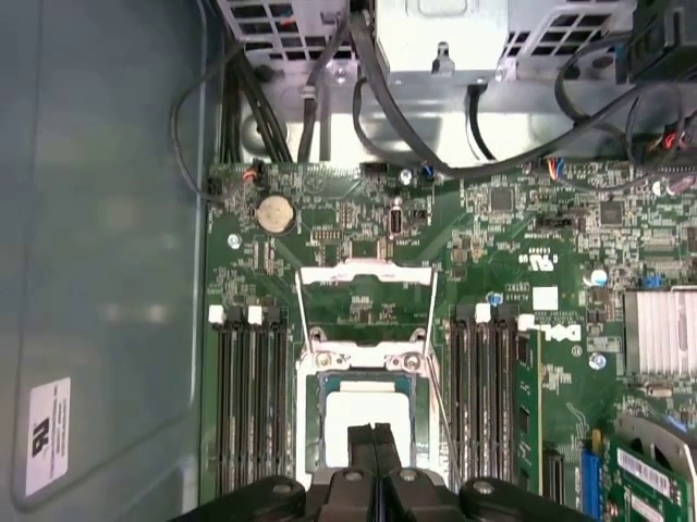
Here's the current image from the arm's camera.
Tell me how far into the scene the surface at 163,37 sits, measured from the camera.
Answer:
19.8 centimeters
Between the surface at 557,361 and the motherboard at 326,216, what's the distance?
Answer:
14.5 centimeters
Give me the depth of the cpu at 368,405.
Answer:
22.2 centimeters
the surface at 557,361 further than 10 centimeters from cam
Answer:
yes
